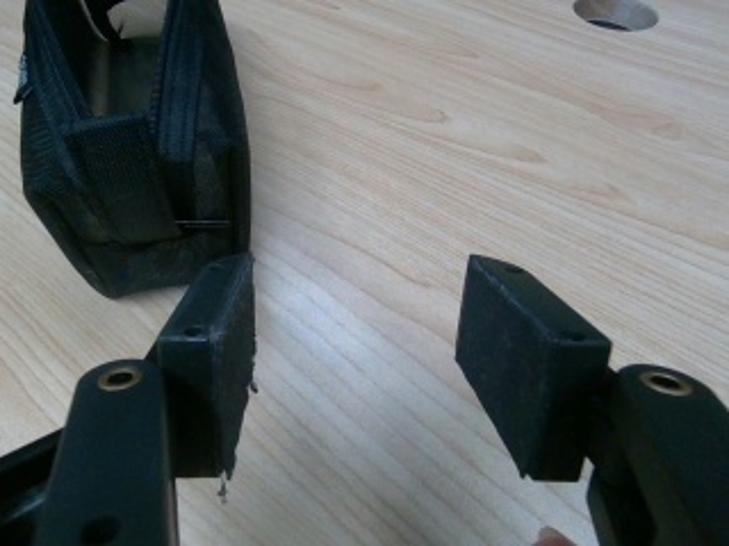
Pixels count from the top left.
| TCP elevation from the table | 6 cm. |
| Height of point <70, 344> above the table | 0 cm. |
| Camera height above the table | 15 cm. |
